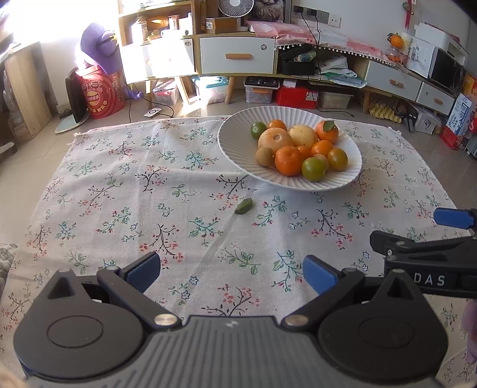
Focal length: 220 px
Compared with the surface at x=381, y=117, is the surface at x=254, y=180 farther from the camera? No
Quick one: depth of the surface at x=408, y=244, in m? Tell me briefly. The surface at x=408, y=244 is at a depth of 0.11m.
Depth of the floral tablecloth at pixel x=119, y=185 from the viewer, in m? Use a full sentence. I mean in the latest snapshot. Relative to the camera, the floral tablecloth at pixel x=119, y=185 sits at a depth of 0.30m.
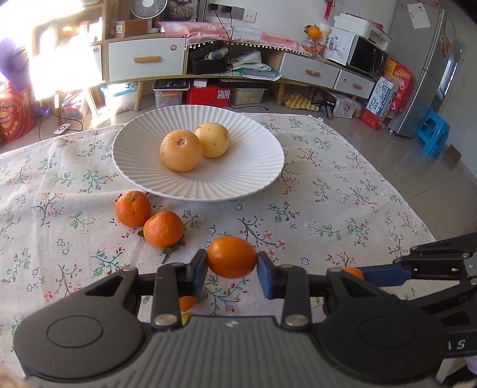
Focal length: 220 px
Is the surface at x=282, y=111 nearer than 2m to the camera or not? Yes
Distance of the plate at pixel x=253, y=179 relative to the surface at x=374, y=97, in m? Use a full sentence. As the crow flies, the surface at x=374, y=97 to the plate at pixel x=253, y=179 is 1.82m.
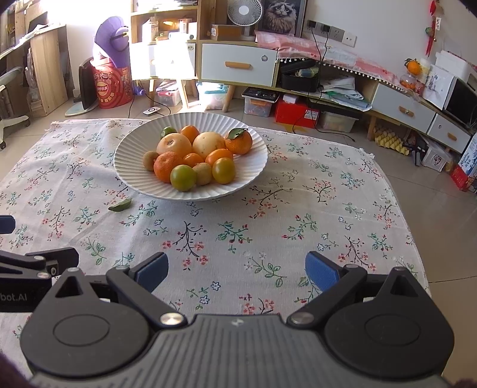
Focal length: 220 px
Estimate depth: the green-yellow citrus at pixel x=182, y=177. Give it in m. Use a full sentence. The green-yellow citrus at pixel x=182, y=177 lies at roughly 0.24m from the camera.
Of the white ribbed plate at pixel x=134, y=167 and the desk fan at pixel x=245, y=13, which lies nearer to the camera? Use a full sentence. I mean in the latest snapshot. Out of the white ribbed plate at pixel x=134, y=167 and the desk fan at pixel x=245, y=13, closest to the camera is the white ribbed plate.
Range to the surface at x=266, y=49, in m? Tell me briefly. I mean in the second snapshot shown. From the lens, the surface at x=266, y=49 is about 1.05m away.
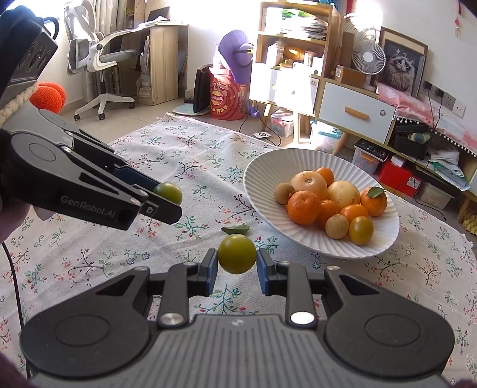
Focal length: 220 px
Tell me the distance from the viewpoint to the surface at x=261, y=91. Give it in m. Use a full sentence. The distance between the lens and the surface at x=261, y=91 is 1.10m.
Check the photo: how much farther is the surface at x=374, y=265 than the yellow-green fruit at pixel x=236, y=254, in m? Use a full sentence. Measured from the camera, the surface at x=374, y=265 sits behind the yellow-green fruit at pixel x=236, y=254 by 0.08m.
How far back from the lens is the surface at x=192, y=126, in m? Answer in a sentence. The distance from the camera to the surface at x=192, y=126 comes out to 0.48m.
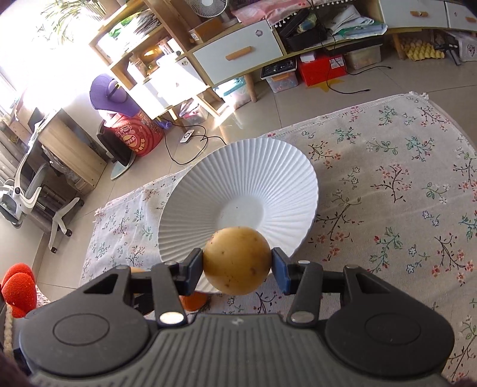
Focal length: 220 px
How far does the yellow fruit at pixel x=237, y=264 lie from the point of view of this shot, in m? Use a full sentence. From the lens, the yellow fruit at pixel x=237, y=264 is about 0.12m away.
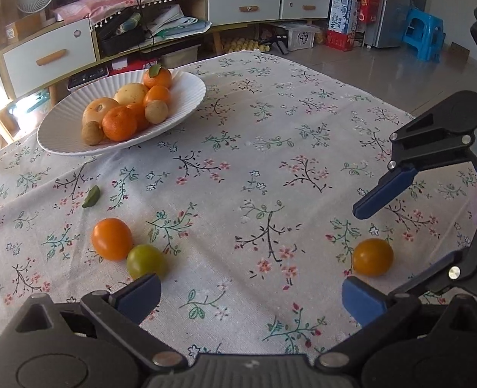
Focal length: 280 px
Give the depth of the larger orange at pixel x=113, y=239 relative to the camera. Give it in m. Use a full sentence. The estimated depth of the larger orange at pixel x=113, y=239 from the camera is 0.19m.
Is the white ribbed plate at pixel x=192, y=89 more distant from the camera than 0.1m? Yes
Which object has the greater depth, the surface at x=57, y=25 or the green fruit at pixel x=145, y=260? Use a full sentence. As for the surface at x=57, y=25 and the green fruit at pixel x=145, y=260, the farther away is the surface at x=57, y=25.
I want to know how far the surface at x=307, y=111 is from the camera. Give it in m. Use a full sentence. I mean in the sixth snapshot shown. By my estimate, the surface at x=307, y=111 is 0.36m from the camera.
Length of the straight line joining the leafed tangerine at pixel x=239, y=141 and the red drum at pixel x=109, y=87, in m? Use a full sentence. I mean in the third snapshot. The leafed tangerine at pixel x=239, y=141 and the red drum at pixel x=109, y=87 are 1.26m apart.
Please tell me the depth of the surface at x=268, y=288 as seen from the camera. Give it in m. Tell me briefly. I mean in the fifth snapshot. The scene depth at the surface at x=268, y=288 is 0.22m.
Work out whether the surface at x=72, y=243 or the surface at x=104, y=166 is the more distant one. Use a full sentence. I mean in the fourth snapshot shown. Of the surface at x=72, y=243 and the surface at x=104, y=166, the one with the larger depth is the surface at x=72, y=243.
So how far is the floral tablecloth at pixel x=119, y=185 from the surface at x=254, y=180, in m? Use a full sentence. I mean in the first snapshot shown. The real-world distance between the floral tablecloth at pixel x=119, y=185 and the surface at x=254, y=180 is approximately 0.20m.
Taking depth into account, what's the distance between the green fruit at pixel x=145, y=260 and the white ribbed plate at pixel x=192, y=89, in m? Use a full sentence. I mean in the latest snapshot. From the green fruit at pixel x=145, y=260 to the white ribbed plate at pixel x=192, y=89 it is 0.23m.
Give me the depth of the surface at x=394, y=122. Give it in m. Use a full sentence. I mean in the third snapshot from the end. Looking through the camera, the surface at x=394, y=122 is about 0.78m away.
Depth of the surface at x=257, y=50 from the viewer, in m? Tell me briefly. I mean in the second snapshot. From the lens, the surface at x=257, y=50 is about 1.02m away.
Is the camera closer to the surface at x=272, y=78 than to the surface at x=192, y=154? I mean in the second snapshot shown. No
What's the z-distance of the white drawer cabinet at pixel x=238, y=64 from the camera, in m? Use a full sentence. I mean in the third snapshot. The range from the camera to the white drawer cabinet at pixel x=238, y=64 is 0.91m.
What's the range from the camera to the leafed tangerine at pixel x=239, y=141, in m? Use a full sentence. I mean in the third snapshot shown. The leafed tangerine at pixel x=239, y=141 appears at a camera distance of 0.29m.
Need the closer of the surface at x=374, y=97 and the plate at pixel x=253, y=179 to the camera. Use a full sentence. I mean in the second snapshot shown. Of the surface at x=374, y=97 and the plate at pixel x=253, y=179, the shallower in depth is the plate at pixel x=253, y=179.
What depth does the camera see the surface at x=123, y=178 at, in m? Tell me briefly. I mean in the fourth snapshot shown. The depth of the surface at x=123, y=178 is 0.17m.
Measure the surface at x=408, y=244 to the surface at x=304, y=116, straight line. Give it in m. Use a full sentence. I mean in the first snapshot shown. The actual distance between the surface at x=408, y=244 and the surface at x=304, y=116 is close to 0.30m.
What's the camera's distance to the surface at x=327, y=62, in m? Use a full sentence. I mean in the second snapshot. The distance from the camera to the surface at x=327, y=62 is 1.11m.
